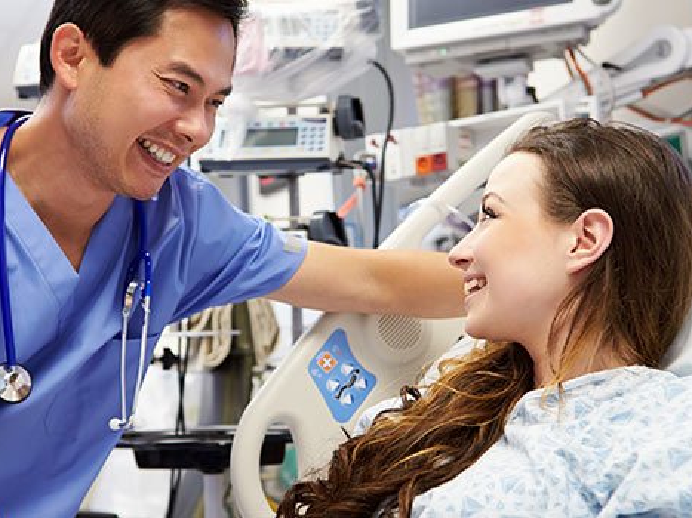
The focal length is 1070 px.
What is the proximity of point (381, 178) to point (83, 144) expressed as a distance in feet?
4.36

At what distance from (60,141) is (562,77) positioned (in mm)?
2399

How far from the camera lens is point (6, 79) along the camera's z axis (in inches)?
258

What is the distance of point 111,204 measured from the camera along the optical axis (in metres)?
1.53

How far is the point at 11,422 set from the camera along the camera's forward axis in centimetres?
142

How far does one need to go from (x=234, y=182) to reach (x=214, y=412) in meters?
2.63

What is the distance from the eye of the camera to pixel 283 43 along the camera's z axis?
2483 millimetres

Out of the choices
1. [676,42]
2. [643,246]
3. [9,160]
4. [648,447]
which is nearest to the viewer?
[648,447]

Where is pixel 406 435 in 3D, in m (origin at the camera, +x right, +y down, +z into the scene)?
(0.08, 0.22, 1.32)

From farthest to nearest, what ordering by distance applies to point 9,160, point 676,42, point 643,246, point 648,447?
point 676,42 > point 9,160 > point 643,246 > point 648,447

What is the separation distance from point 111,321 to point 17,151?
27cm

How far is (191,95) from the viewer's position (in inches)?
55.6

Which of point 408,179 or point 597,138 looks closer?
point 597,138

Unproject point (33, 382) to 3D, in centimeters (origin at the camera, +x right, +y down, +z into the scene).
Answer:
(-42, 17, 144)

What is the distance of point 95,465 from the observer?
1.55 meters

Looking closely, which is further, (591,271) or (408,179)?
(408,179)

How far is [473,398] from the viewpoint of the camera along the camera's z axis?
1350 millimetres

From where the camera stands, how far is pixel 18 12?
5298 millimetres

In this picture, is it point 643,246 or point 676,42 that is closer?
point 643,246

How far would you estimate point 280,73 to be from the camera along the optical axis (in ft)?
8.28

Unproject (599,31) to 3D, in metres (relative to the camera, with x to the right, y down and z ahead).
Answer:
(0.80, -0.72, 3.36)

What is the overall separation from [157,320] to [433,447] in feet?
1.64

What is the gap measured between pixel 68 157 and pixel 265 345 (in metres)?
1.87
